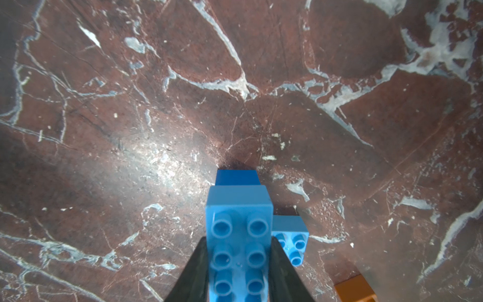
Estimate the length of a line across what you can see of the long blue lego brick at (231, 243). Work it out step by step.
True size ≈ 3.0 cm
Edge pixels: (207, 243), (270, 243)
Size in pixels = 270 - 207 = 63 px
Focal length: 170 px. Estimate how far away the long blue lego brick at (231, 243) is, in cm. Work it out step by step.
Distance = focal length · true size / size in pixels = 170 · 3.0 / 63 = 8.1 cm
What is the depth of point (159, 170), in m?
0.136
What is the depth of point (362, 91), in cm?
12.5
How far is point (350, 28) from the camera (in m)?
0.113
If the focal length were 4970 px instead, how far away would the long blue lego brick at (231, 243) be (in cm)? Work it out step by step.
Distance = focal length · true size / size in pixels = 4970 · 3.0 / 63 = 236.7 cm
